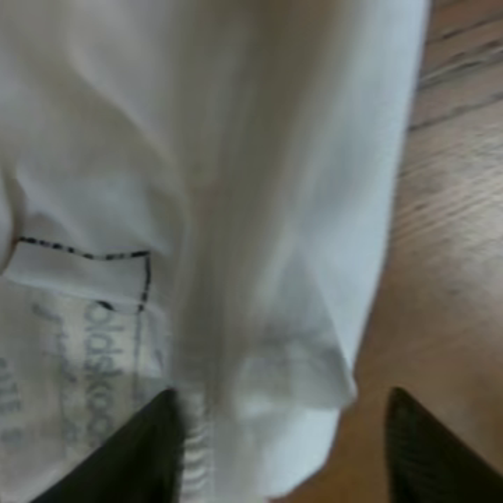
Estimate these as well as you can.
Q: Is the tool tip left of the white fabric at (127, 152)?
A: No.
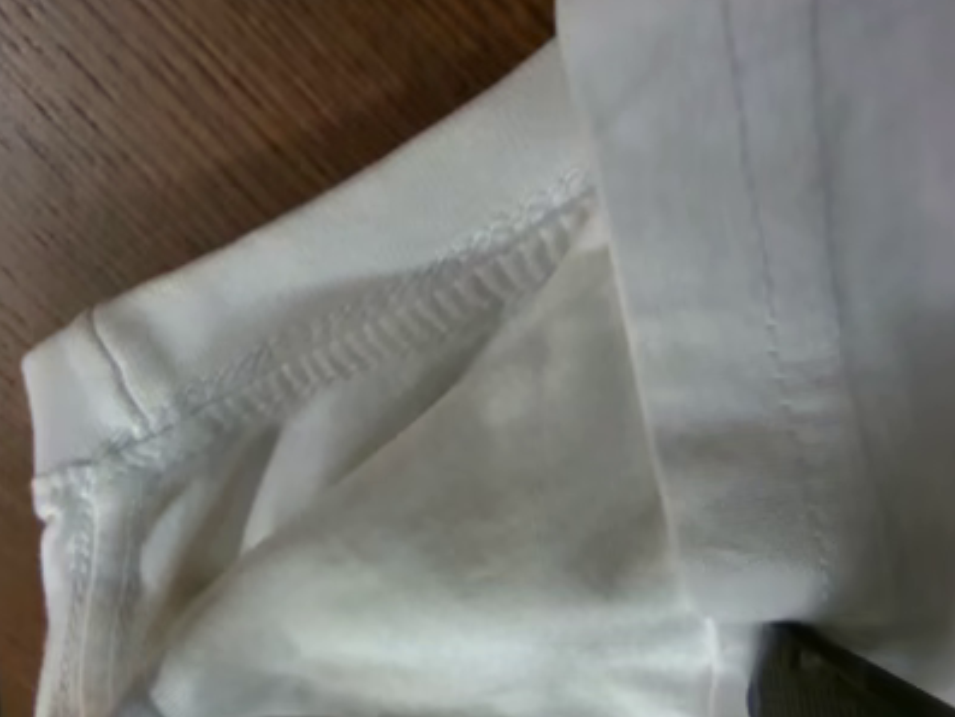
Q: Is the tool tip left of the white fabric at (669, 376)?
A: Yes.
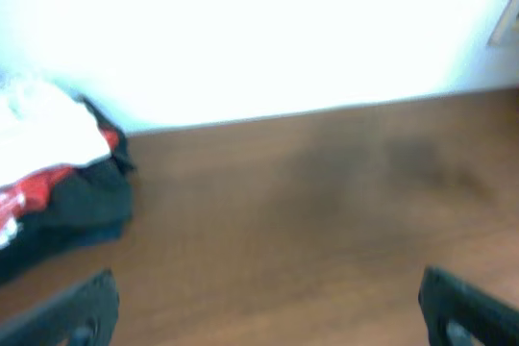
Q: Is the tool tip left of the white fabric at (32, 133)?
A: No.
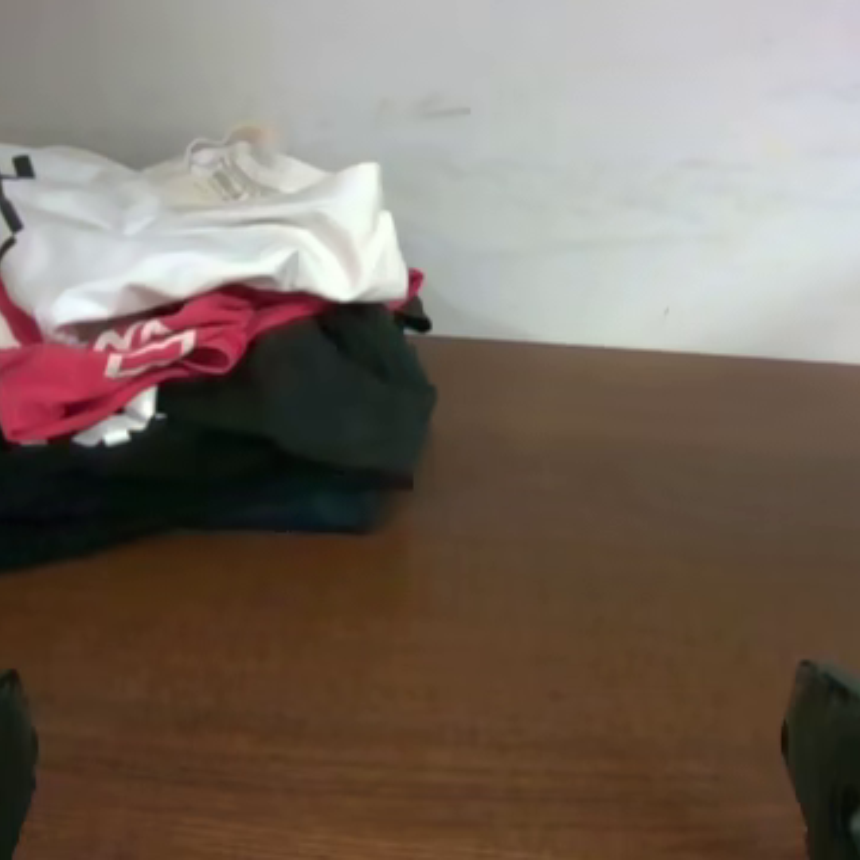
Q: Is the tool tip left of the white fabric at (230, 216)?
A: No.
